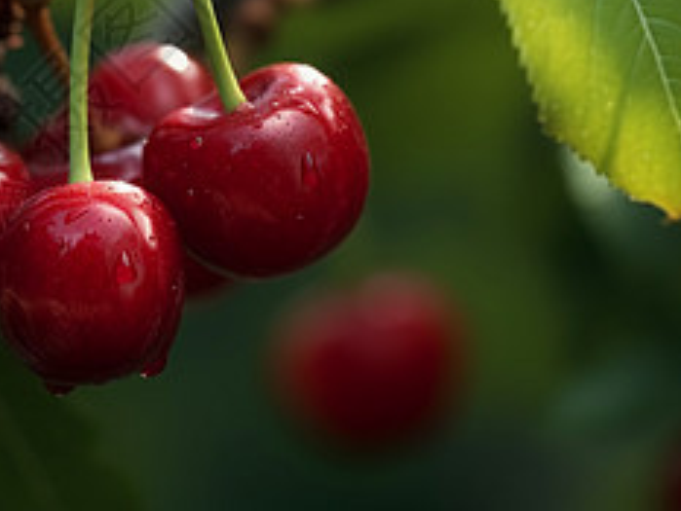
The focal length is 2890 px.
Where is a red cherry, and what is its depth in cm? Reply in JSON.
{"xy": [261, 173], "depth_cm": 28.9}
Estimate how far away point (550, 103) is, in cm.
29.2
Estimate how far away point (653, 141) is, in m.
0.296
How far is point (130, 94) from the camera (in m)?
0.330
